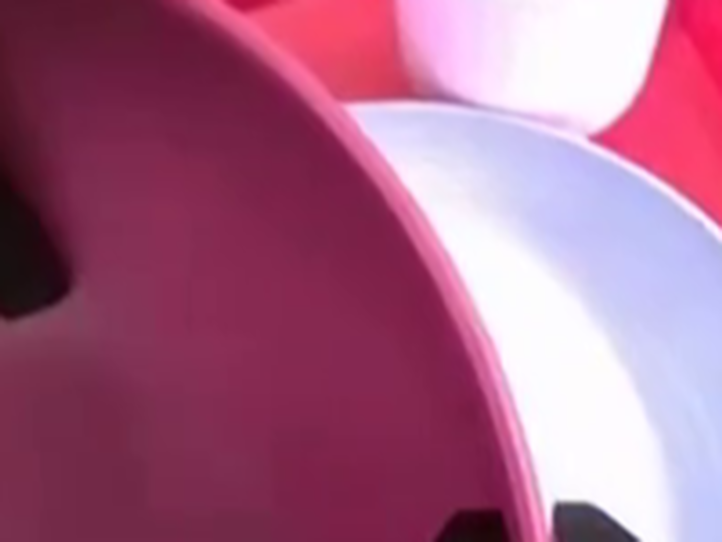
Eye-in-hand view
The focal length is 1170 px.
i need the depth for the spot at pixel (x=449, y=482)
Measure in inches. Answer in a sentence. The range from the camera to the spot at pixel (x=449, y=482) is 4.9 inches.
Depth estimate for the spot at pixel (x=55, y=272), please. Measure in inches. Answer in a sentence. The spot at pixel (x=55, y=272) sits 6.2 inches from the camera.
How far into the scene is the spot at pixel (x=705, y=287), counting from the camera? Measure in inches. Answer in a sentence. Along the camera's viewing axis, the spot at pixel (x=705, y=287) is 13.6 inches out.
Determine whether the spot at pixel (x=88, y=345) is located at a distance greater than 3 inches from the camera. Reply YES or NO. YES
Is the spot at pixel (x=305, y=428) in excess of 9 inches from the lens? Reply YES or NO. NO
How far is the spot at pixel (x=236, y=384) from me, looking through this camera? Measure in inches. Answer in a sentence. Relative to the camera, the spot at pixel (x=236, y=384) sits at a depth of 5.8 inches.
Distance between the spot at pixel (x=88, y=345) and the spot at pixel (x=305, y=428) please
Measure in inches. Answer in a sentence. The distance separating the spot at pixel (x=88, y=345) and the spot at pixel (x=305, y=428) is roughly 1.4 inches.
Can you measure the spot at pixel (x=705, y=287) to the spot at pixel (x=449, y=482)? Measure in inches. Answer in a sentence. The Euclidean distance from the spot at pixel (x=705, y=287) to the spot at pixel (x=449, y=482) measures 9.5 inches.
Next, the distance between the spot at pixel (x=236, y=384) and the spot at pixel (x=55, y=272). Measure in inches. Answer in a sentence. The estimated distance from the spot at pixel (x=55, y=272) to the spot at pixel (x=236, y=384) is 1.2 inches.
